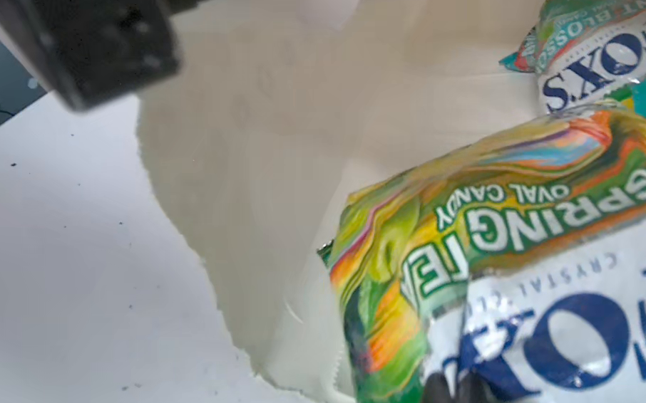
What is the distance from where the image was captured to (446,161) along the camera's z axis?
0.125 metres

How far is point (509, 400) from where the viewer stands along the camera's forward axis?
88 mm

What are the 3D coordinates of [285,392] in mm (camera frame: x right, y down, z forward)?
(-13, 77, 238)

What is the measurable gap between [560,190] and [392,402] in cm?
5.4

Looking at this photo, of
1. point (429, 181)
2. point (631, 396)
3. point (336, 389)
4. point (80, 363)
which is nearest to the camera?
point (631, 396)

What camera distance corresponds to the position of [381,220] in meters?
0.123

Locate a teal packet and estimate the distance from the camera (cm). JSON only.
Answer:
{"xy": [624, 48], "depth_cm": 19.7}

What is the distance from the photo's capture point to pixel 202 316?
0.283 m

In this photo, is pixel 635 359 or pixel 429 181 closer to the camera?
pixel 635 359

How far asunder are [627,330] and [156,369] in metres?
0.238

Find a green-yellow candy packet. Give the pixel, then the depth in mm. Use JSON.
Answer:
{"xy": [586, 292], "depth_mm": 86}

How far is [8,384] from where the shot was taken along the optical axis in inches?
12.00

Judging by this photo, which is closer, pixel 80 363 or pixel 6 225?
pixel 80 363

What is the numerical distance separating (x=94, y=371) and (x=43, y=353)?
38 mm

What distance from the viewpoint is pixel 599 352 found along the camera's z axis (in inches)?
3.24

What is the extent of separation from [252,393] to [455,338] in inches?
6.62

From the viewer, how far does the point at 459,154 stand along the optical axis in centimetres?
12.4

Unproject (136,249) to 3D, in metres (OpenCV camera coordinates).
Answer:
(-0.105, 0.023, 0.333)

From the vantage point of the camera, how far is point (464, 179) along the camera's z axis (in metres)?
0.114
